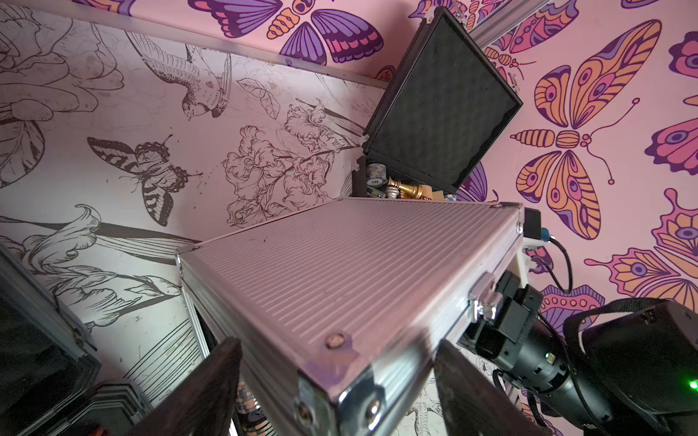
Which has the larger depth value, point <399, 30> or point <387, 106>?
Point <399, 30>.
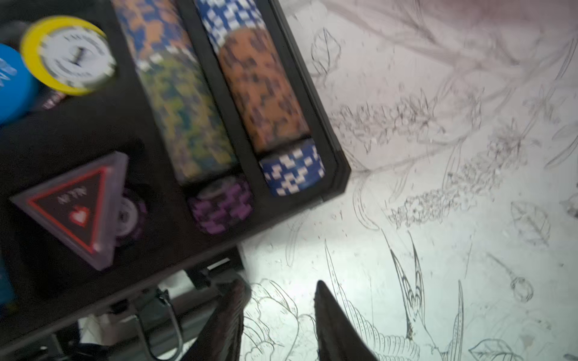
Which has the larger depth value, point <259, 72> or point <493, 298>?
Point <493, 298>.
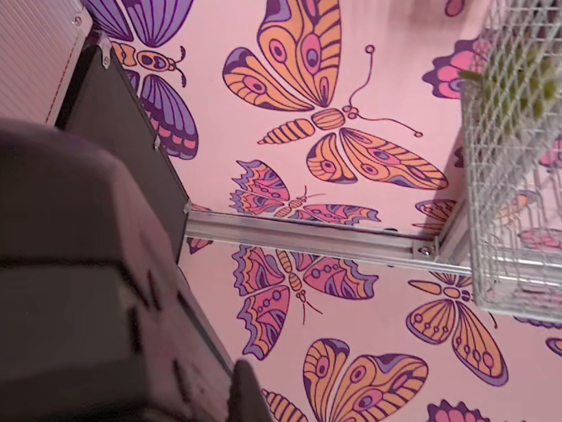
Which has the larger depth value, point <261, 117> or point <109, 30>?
Point <261, 117>.
